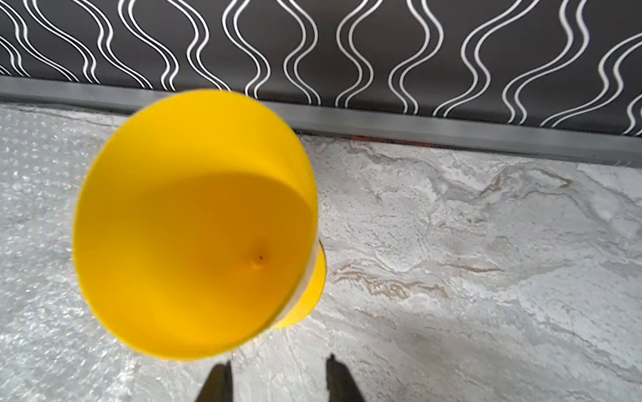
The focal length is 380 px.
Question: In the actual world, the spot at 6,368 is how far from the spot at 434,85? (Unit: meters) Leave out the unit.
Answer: 0.368

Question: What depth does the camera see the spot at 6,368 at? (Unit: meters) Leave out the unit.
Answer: 0.266

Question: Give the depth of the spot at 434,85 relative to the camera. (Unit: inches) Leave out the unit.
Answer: 11.6

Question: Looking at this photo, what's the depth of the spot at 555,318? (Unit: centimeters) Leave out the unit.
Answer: 26.9

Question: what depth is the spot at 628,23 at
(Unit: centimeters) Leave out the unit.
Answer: 22.9

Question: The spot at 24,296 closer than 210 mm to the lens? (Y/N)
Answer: N.

